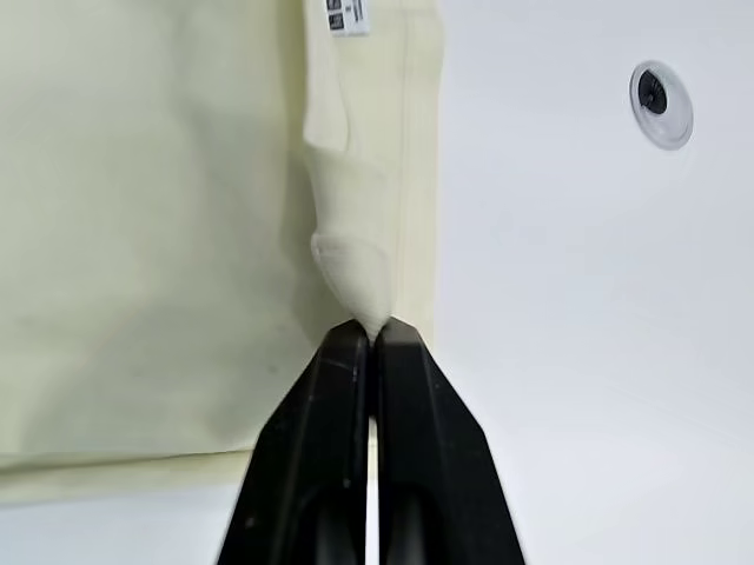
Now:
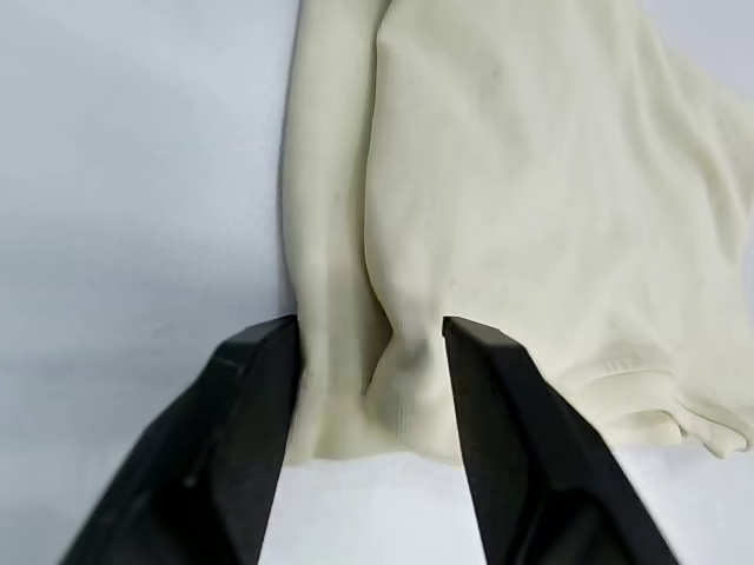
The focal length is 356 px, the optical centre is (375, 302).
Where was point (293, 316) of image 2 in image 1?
on the gripper
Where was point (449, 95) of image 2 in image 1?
out of view
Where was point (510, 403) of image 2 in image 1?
on the gripper
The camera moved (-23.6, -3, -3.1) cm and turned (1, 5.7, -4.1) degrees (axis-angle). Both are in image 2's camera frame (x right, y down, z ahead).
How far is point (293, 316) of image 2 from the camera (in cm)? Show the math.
In image 1: it moves with the camera, so can't triangulate
Depth ≈ 9.2 cm
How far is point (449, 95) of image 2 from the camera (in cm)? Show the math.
In image 1: out of view, so can't triangulate
Depth ≈ 10.7 cm
